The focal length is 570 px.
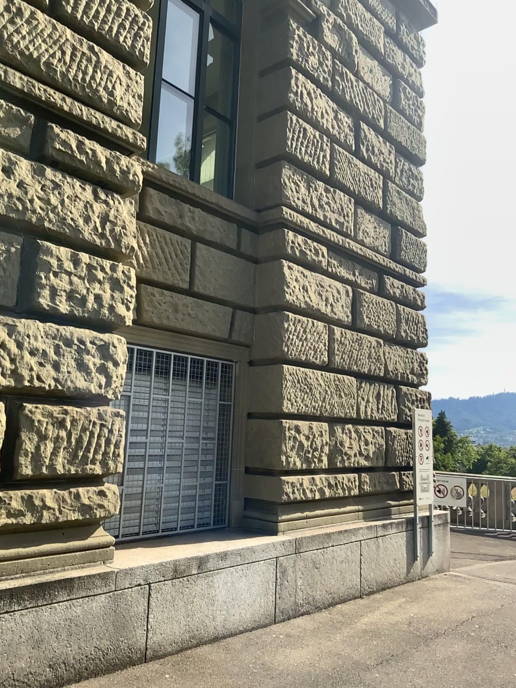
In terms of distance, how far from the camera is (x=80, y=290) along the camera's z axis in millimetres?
3777

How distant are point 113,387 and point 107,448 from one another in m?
0.41

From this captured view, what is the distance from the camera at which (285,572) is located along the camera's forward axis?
476 centimetres

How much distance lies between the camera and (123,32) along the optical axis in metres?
4.27

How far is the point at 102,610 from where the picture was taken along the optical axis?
3512mm

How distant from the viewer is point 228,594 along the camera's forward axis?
4.30 metres

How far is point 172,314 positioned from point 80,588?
225cm

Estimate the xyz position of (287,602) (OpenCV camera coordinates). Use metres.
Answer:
(0.25, 2.19, 4.75)

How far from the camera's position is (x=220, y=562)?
169 inches

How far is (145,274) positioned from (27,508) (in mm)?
1958

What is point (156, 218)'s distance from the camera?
472 cm

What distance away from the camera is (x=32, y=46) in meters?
3.65

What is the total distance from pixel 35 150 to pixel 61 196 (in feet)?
1.03

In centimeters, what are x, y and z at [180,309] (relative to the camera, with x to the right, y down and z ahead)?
(-67, -24, 498)

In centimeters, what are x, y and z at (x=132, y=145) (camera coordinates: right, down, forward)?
(-93, -142, 428)

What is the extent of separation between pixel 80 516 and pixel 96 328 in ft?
3.96

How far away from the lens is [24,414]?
3.42m
